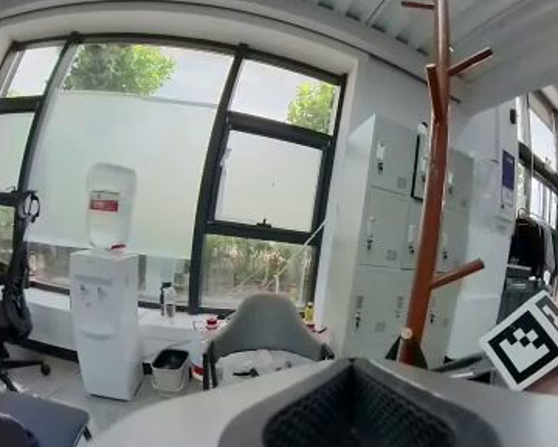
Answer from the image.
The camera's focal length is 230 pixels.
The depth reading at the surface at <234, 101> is 1.9 m.
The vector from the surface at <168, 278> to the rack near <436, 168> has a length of 2.0 m.
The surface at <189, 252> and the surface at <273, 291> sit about 0.7 m from each other.
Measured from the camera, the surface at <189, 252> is 1.9 m away.
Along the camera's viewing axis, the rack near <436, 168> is 0.3 m out.
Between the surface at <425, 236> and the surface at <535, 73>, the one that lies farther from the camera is the surface at <535, 73>.
